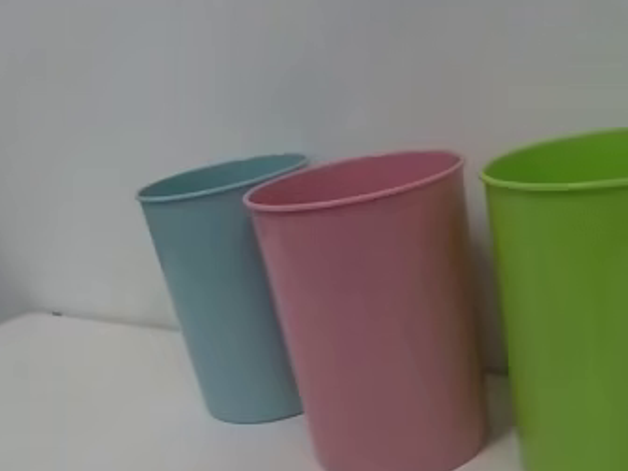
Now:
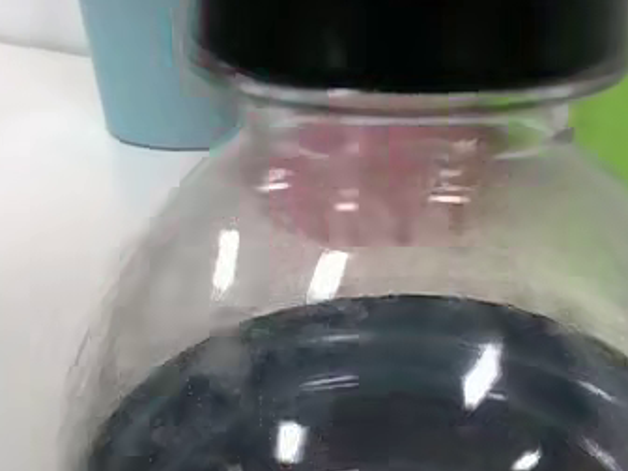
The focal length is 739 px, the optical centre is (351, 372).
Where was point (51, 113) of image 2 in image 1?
[165, 393]
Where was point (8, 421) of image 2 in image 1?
out of view
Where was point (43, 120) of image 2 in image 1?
[160, 401]
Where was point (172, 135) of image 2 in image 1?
[253, 413]
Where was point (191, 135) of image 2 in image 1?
[267, 412]
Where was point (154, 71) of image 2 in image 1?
[236, 374]
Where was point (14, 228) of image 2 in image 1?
out of view
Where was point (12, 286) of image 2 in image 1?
out of view
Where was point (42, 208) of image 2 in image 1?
out of view
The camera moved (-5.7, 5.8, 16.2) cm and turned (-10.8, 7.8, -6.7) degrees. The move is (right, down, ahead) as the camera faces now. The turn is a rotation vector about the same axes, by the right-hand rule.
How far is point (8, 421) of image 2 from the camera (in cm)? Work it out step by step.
In image 1: out of view, so can't triangulate
Depth ≈ 27.4 cm
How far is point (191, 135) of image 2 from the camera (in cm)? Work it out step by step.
In image 1: (267, 412)
Lens distortion: small
Corrected for the turn = (267, 412) rotated by (10.8, -7.8, 6.7) degrees = (166, 255)
Parallax in y = 255 - 135 = 120 px
Pixels from centre = 255 - 372 = -117 px
Depth = (focal length * move down - pixels from centre * move ahead) / parallax = (739 * 5.8 - (-117) * 16.2) / 120 = (4286.2 - (-1895.4)) / 120 = 6181.6 / 120 = 51.5 cm
